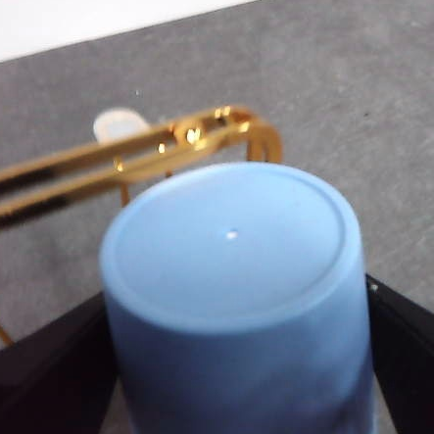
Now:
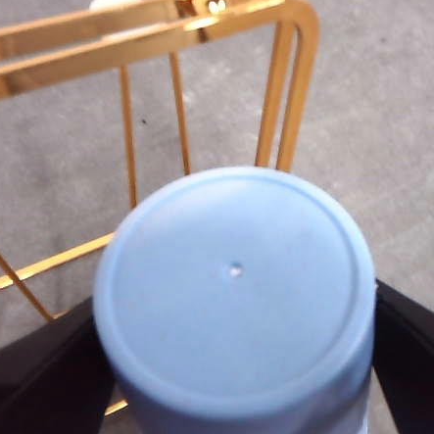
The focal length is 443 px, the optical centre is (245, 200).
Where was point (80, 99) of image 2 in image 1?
hidden
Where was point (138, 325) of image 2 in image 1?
moved
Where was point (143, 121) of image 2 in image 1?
hidden
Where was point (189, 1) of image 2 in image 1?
[171, 133]
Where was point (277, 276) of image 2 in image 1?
moved
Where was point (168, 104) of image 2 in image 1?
hidden
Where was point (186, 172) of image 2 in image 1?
hidden
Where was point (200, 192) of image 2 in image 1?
moved
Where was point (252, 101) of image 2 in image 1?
hidden
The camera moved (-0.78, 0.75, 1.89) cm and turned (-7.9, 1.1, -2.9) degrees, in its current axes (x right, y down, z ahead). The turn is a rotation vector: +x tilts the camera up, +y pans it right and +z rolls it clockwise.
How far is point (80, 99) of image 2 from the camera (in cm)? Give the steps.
In image 1: hidden, so can't triangulate
Depth by eye: about 34.0 cm
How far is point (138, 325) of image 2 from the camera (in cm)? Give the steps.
In image 1: it moved, so can't triangulate
Depth by eye: about 8.5 cm
